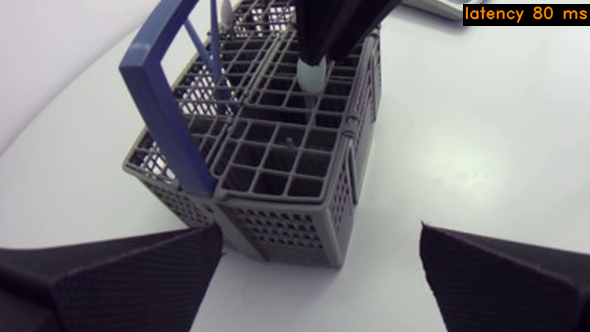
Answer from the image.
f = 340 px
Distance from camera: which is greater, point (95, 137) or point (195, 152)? Point (95, 137), it's more distant.
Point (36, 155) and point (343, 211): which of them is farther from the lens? That would be point (36, 155).
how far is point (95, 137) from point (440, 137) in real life My estimate is 45.7 centimeters.
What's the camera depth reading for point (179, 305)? The depth is 7.9 centimeters.
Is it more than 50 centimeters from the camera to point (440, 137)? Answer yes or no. No.
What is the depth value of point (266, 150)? Its depth is about 19.4 centimeters.
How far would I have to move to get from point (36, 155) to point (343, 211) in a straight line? Approximately 52.7 centimeters.
